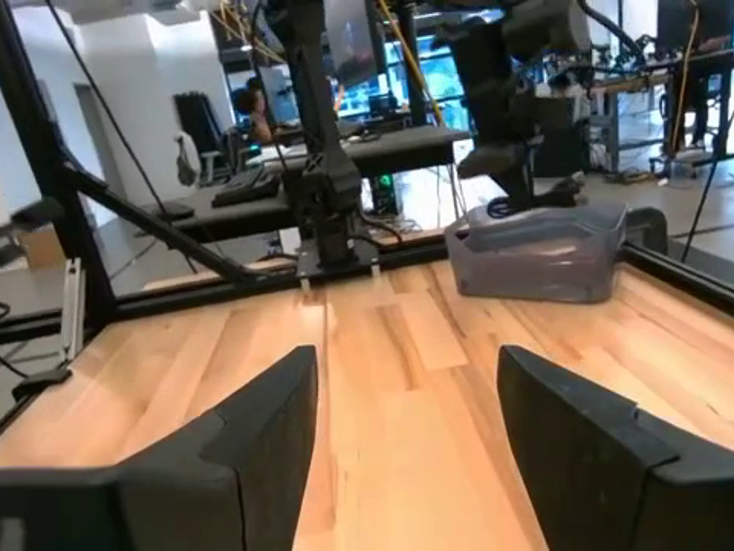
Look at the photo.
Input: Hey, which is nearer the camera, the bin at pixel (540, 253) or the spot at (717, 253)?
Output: The bin at pixel (540, 253)
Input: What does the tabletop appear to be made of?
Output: The tabletop appears to be made of light-coloured wood.
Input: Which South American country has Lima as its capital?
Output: Peru
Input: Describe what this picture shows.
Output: Two dark gripper fingers reach over a mostly empty wooden table with a translucent grey container and a black robot arm at its far edge, in a room with desks and equipment.
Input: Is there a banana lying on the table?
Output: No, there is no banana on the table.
